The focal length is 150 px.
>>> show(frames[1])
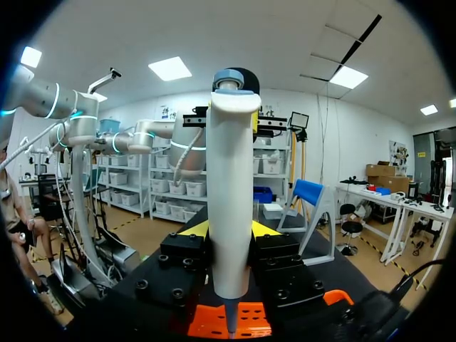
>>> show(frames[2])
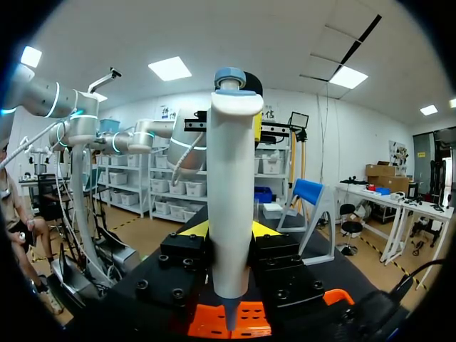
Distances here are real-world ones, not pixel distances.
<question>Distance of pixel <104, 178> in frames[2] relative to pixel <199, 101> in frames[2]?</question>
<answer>The distance separating pixel <199, 101> in frames[2] and pixel <104, 178> in frames[2] is roughly 9.5 ft.</answer>
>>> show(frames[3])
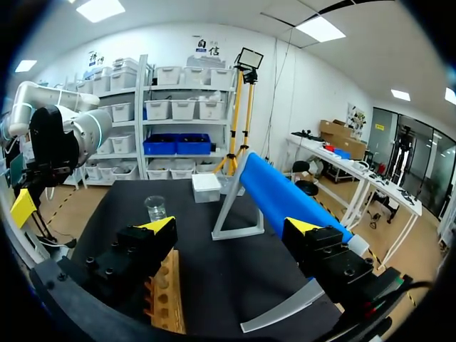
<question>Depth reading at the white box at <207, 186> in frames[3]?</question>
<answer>From the look of it, the white box at <207, 186> in frames[3] is 1.9 ft from the camera.</answer>
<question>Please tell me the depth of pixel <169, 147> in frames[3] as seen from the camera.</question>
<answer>From the look of it, pixel <169, 147> in frames[3] is 5.4 ft from the camera.</answer>
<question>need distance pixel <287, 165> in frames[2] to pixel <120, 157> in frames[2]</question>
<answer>Measured point to point, pixel <287, 165> in frames[2] and pixel <120, 157> in frames[2] are 11.0 ft apart.</answer>
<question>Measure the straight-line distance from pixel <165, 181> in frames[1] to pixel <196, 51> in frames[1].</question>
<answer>A string stretched from pixel <165, 181> in frames[1] to pixel <196, 51> in frames[1] would measure 7.0 ft.</answer>
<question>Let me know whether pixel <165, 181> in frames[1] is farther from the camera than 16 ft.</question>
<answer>No</answer>
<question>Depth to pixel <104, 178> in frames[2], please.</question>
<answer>The camera sees pixel <104, 178> in frames[2] at a depth of 8.7 ft.</answer>
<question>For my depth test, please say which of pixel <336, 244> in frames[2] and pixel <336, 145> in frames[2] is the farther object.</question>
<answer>For pixel <336, 244> in frames[2] versus pixel <336, 145> in frames[2], the deeper object is pixel <336, 145> in frames[2].</answer>
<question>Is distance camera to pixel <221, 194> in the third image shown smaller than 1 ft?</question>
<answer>No</answer>
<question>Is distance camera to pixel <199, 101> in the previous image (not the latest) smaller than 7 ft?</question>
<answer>No</answer>
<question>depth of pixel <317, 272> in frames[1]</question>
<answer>From the lens, pixel <317, 272> in frames[1] is about 1.1 ft away.</answer>
